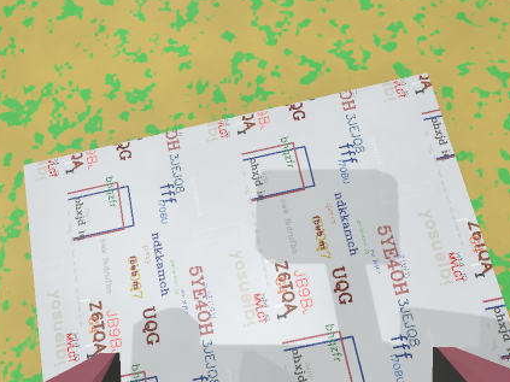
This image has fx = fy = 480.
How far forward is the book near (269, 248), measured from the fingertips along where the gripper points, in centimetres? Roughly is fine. 10 centimetres.
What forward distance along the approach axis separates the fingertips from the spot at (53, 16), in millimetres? Still 183 millimetres.
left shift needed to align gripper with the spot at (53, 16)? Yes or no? yes
